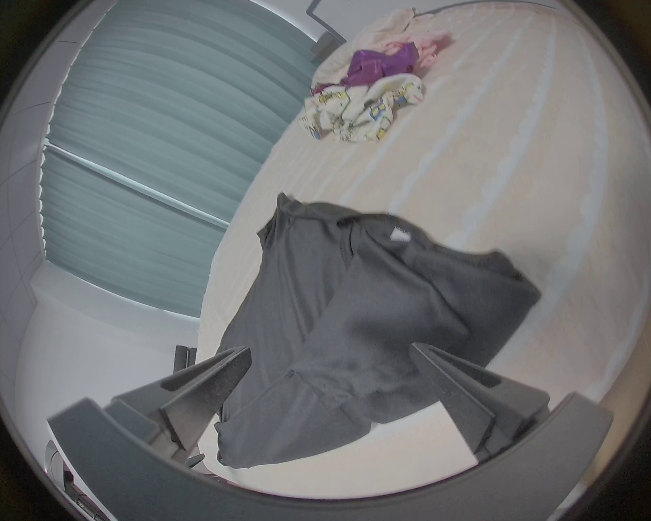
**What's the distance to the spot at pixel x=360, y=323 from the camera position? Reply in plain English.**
The estimated depth of the spot at pixel x=360, y=323 from the camera is 145 mm.

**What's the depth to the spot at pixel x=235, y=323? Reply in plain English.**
In this image, the depth of the spot at pixel x=235, y=323 is roughly 381 mm.

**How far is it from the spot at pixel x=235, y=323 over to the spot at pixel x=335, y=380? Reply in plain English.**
The distance from the spot at pixel x=235, y=323 to the spot at pixel x=335, y=380 is 332 mm.

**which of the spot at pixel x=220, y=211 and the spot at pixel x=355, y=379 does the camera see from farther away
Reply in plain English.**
Out of the spot at pixel x=220, y=211 and the spot at pixel x=355, y=379, the one further from the camera is the spot at pixel x=220, y=211.

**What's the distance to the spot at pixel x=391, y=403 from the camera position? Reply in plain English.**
The camera sees the spot at pixel x=391, y=403 at a depth of 102 mm.

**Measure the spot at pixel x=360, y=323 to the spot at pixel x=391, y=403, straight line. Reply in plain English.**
distance from the spot at pixel x=360, y=323 to the spot at pixel x=391, y=403 is roughly 69 mm

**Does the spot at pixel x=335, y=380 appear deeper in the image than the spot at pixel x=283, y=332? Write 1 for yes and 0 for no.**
0

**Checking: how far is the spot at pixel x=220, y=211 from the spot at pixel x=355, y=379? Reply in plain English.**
The vector from the spot at pixel x=220, y=211 to the spot at pixel x=355, y=379 has a length of 1811 mm.

